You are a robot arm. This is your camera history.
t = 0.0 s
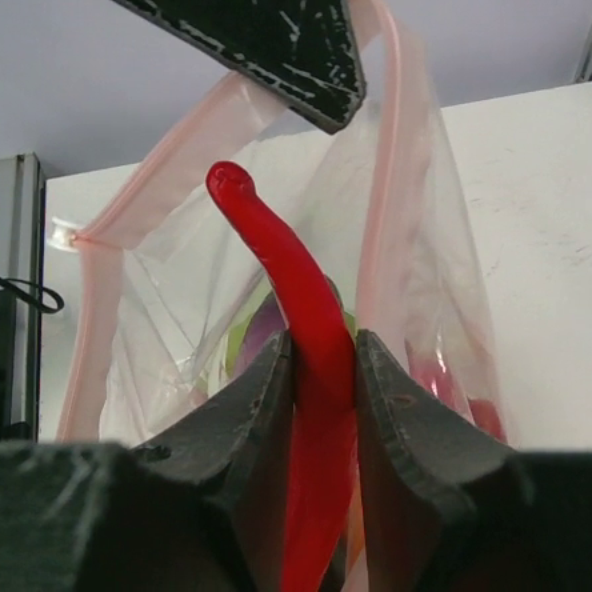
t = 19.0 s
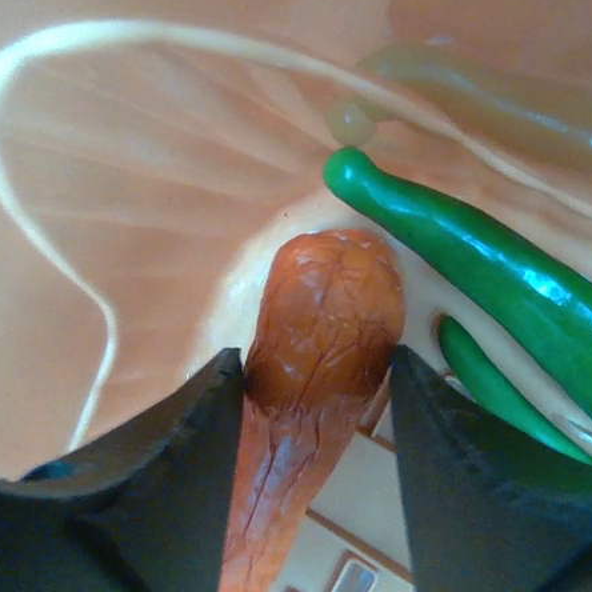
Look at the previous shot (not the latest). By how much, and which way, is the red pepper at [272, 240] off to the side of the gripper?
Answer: left: 1 cm
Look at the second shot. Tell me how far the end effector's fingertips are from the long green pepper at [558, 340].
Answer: 6 cm
